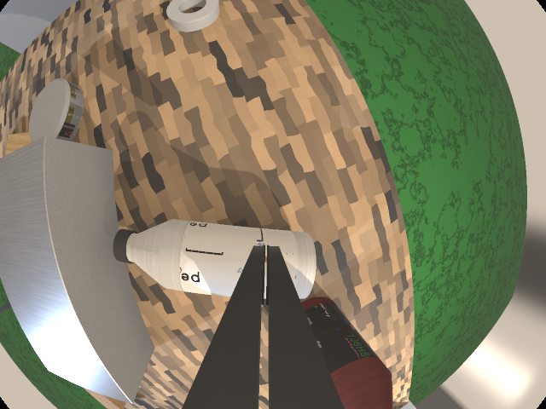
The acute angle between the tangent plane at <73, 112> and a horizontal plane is 90°.
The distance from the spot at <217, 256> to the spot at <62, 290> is 5.0 in.
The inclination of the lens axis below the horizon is 79°.
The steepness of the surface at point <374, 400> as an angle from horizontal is 61°.
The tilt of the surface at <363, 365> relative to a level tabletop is 90°.
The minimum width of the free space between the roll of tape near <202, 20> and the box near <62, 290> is 6.0 in.
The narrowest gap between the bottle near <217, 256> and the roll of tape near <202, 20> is 8.0 in.
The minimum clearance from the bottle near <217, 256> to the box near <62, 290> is 0.7 in.
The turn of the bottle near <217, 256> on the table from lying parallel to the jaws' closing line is 5°.
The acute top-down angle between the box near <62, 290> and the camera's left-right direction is 87°.
